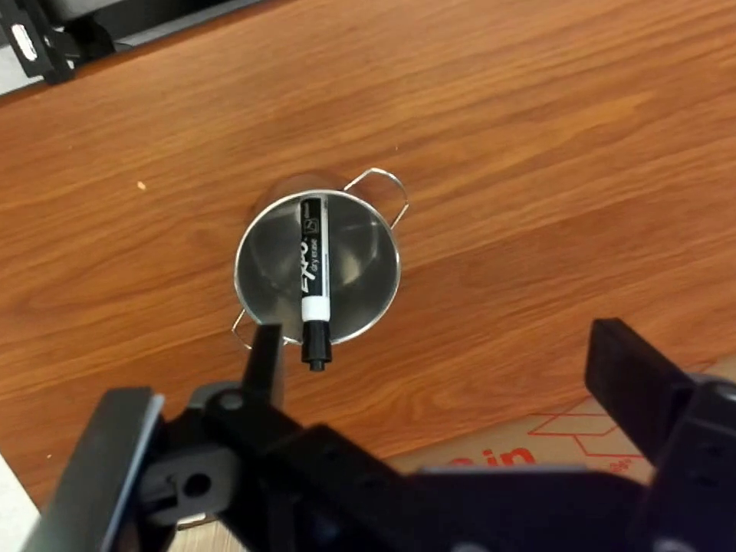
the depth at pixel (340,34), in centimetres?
34.4 centimetres
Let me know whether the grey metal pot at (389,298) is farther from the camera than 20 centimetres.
yep
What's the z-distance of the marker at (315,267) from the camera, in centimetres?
32.2 centimetres
